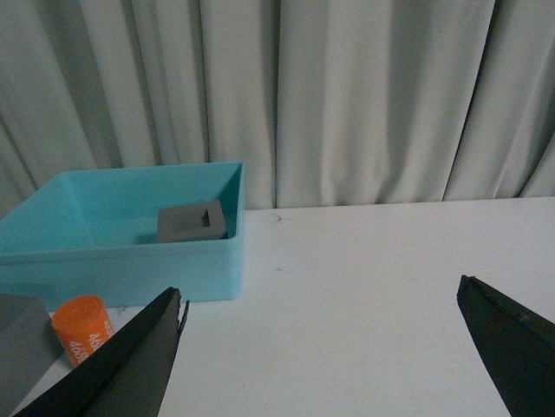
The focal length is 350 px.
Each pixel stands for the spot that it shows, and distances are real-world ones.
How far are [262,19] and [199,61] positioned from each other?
0.361ft

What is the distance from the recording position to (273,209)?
2.147 ft

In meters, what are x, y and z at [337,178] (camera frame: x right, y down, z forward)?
(0.110, -0.062, 0.634)

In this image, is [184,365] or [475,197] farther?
[475,197]

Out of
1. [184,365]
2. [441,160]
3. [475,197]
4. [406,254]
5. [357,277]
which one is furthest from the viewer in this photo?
[475,197]

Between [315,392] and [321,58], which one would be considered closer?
[315,392]

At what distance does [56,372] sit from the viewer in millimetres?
374

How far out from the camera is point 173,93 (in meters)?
0.52

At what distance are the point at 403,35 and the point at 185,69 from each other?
0.33 metres

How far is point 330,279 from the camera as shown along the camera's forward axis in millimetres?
492

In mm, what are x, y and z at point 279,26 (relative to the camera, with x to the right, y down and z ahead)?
(3, -269, 496)

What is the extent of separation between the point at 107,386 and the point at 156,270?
1.219ft

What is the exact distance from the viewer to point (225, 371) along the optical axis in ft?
1.22

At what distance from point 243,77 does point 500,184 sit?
52.6cm

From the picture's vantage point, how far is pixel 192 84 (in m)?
0.52

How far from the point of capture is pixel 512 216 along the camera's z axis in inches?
24.15

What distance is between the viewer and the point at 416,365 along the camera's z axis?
0.37 metres

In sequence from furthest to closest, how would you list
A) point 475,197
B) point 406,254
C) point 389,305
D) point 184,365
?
point 475,197
point 406,254
point 389,305
point 184,365

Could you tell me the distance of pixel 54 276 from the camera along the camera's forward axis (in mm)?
405

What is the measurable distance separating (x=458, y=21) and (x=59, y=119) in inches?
24.41

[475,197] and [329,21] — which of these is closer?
[329,21]

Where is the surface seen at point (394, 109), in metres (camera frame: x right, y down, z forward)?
(0.192, -0.171, 0.569)

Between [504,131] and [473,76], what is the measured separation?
12.4 cm
